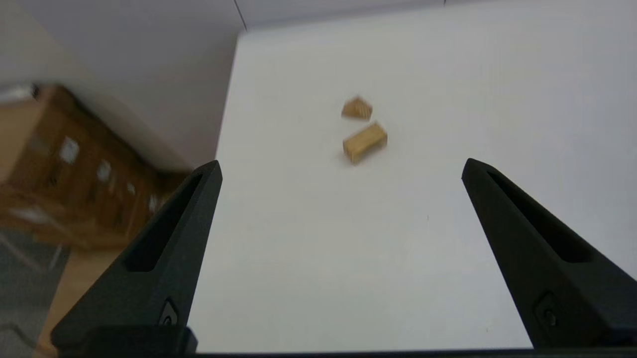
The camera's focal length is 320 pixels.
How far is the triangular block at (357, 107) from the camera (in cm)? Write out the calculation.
Physical size: about 4.5 cm
Edges: (344, 105), (371, 110)
Size in pixels = sqrt((371 - 344)^2 + (110 - 105)^2) = 27 px
Depth = focal length * physical size / size in pixels = 320 * 4.5 / 27 = 53.3 cm
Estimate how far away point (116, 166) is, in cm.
110.8
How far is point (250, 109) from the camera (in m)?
0.56
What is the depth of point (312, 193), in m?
0.47
